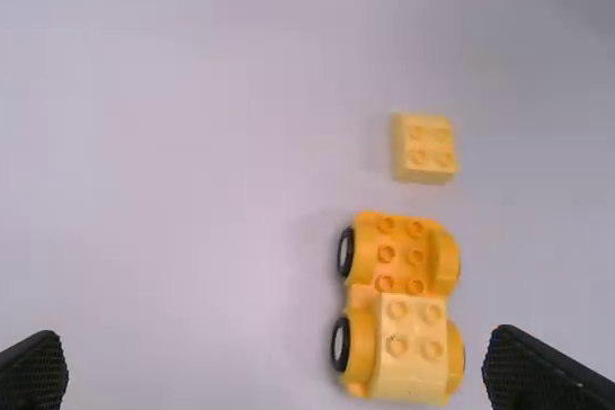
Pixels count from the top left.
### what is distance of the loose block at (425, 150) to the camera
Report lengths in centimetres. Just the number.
26.2

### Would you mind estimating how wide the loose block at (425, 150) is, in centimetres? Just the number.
3.8

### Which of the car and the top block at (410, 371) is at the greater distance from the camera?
car

